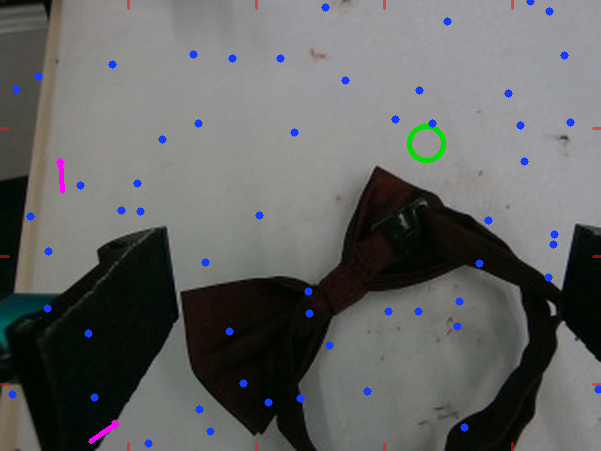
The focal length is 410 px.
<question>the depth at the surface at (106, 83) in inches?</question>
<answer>The surface at (106, 83) sits 8.9 inches from the camera.</answer>
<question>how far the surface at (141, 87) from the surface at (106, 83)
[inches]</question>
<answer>The Euclidean distance from the surface at (141, 87) to the surface at (106, 83) measures 0.8 inches.</answer>
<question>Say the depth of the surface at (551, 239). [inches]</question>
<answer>The scene depth at the surface at (551, 239) is 7.0 inches.</answer>
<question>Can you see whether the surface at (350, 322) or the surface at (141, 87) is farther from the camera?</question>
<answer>Out of the surface at (350, 322) and the surface at (141, 87), the one further from the camera is the surface at (141, 87).</answer>
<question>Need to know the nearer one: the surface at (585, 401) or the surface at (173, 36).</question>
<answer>Between the surface at (173, 36) and the surface at (585, 401), the nearer to the camera turns out to be the surface at (585, 401).</answer>
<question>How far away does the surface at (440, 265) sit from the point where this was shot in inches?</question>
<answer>In camera coordinates, the surface at (440, 265) has a depth of 6.4 inches.</answer>
